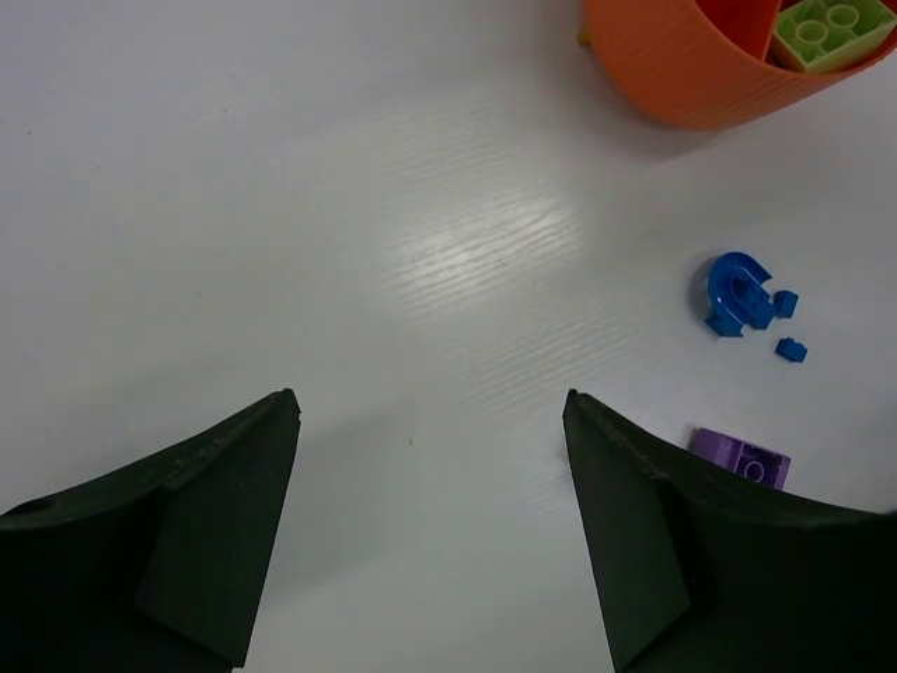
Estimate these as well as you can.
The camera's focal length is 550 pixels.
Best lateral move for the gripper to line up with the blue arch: right.
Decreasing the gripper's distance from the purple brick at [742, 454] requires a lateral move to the right.
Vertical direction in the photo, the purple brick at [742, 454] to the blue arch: up.
